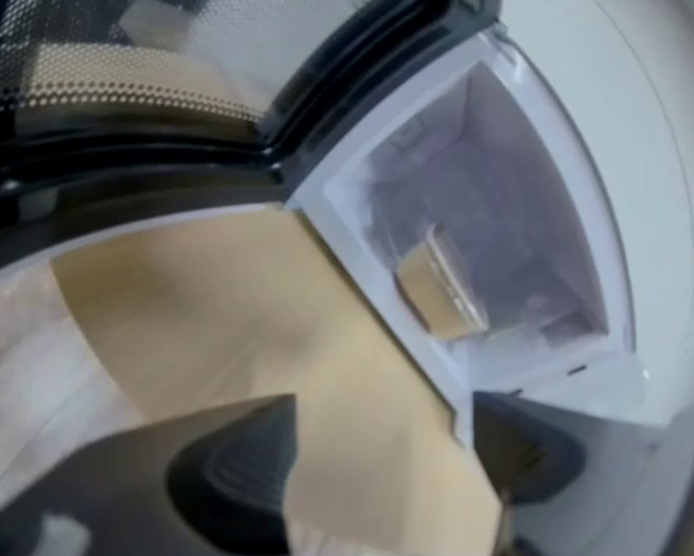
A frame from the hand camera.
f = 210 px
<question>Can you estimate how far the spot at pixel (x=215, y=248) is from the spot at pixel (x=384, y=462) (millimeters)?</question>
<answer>206</answer>
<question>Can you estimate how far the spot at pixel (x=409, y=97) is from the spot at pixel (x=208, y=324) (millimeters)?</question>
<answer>205</answer>
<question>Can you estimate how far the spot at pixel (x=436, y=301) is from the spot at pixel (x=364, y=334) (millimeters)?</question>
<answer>77</answer>
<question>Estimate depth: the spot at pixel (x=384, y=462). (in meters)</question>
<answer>0.138</answer>
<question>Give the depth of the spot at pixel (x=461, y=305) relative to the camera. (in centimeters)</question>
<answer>17.0</answer>
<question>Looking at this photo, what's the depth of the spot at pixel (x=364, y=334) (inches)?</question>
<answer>8.1</answer>
